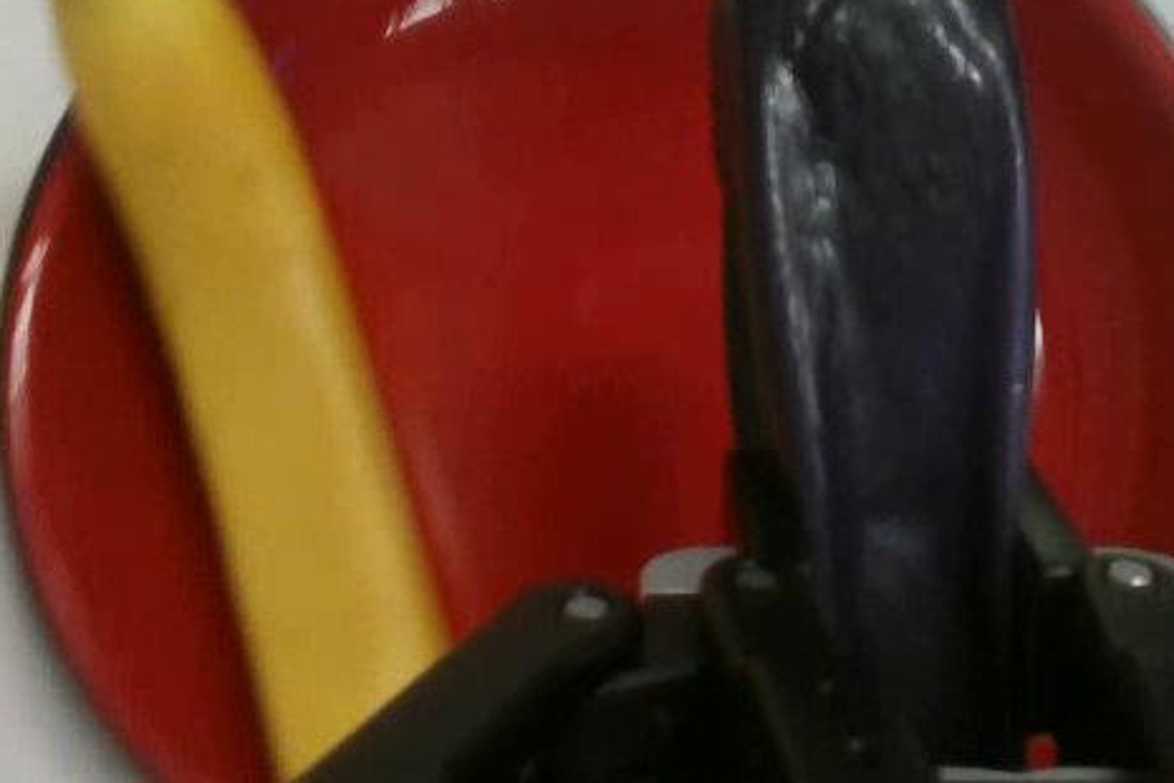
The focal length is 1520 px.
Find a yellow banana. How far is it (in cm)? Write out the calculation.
Location: (180, 109)
Endpoints: (153, 304), (331, 248)
Span in pixels = √((331 - 153)² + (304 - 248)²) = 187 px
True span ≈ 3.4 cm
Distance = focal length × true span / span in pixels = 1520 × 3.4 / 187 = 27.6 cm
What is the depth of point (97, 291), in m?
0.299
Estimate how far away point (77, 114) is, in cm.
29.9
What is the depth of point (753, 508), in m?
0.151
